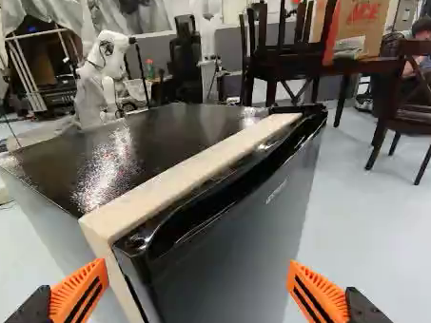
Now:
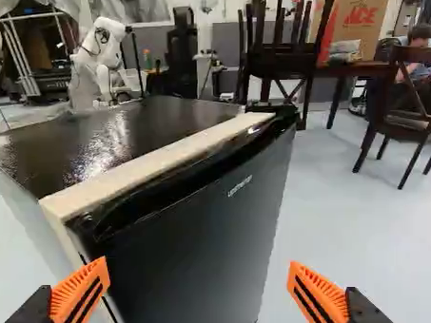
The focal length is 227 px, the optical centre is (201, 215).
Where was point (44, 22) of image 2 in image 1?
[48, 39]
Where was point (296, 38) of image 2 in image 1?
[300, 38]
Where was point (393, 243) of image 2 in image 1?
[416, 241]
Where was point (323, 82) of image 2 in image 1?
[328, 80]
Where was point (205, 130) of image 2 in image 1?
[235, 134]
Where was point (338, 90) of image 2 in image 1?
[343, 88]
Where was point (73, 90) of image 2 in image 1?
[79, 103]
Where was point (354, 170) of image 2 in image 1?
[366, 168]
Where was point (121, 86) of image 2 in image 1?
[126, 97]
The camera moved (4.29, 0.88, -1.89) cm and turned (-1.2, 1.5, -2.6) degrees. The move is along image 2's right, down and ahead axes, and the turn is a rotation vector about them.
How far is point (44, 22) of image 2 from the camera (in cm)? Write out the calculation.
In image 1: (48, 39)
Lens distortion: too large to triangulate
Depth ≈ 381.9 cm
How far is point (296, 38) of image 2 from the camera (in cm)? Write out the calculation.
In image 1: (300, 38)
Lens distortion: small
Without the rotation = (300, 38) rotated by (1.2, -1.5, 2.6) degrees = (303, 37)
Shift in x = 303 - 296 = 7 px, too small to triangulate
Depth ≈ 193.8 cm
